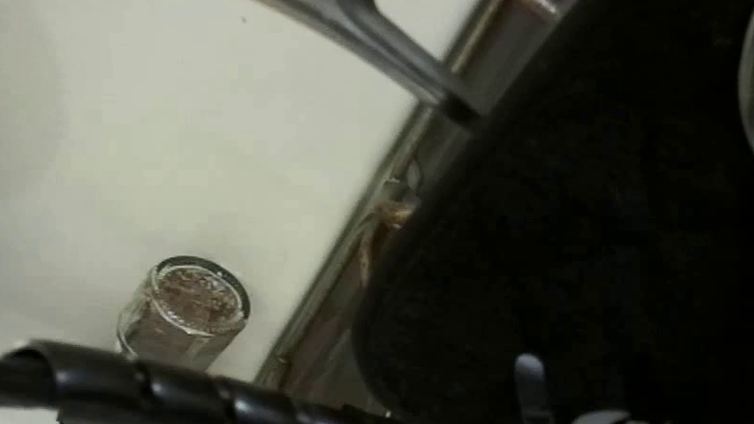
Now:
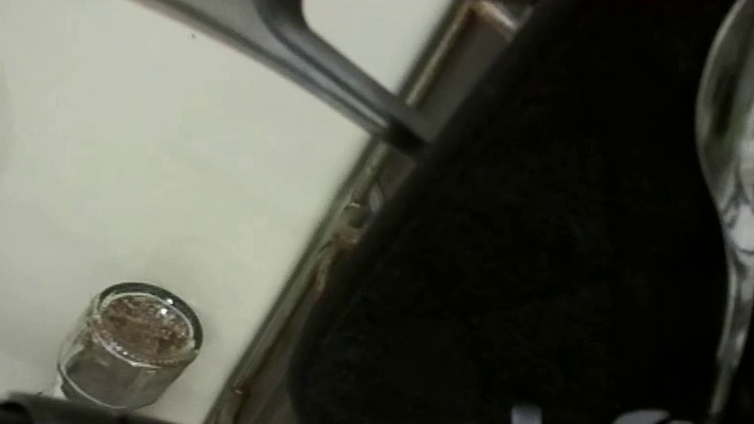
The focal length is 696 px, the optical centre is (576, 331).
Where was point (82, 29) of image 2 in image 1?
[140, 14]
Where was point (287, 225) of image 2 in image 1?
[331, 200]
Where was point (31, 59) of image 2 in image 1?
[93, 42]
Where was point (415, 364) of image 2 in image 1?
[467, 321]
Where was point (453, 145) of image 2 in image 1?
[507, 116]
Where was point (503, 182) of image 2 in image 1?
[551, 150]
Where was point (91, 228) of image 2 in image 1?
[146, 203]
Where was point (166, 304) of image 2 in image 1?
[216, 277]
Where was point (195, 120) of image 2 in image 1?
[245, 100]
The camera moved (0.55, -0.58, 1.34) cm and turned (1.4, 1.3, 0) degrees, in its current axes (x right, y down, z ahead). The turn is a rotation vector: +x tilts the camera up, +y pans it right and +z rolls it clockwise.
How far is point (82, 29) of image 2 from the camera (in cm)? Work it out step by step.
In image 1: (140, 14)
Lens distortion: small
Without the rotation = (140, 14) rotated by (-1.4, -1.3, 0) degrees = (123, 30)
Shift in x = 123 - 82 = 41 px
Pixels from centre = 123 - 576 = -453 px
Depth = (focal length × move right - pixels from centre × move ahead) / shift = (696 × 0.55 - (-453) × 1.34) / 41 = (382.8 - (-607.02)) / 41 = 989.82 / 41 = 24.1 cm
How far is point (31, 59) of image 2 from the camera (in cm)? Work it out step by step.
In image 1: (93, 42)
Lens distortion: small
Without the rotation = (93, 42) rotated by (-1.4, -1.3, 0) degrees = (74, 57)
Shift in x = 74 - 31 = 43 px
Pixels from centre = 74 - 576 = -502 px
Depth = (focal length × move right - pixels from centre × move ahead) / shift = (696 × 0.55 - (-502) × 1.34) / 43 = (382.8 - (-672.68)) / 43 = 1055.48 / 43 = 24.5 cm
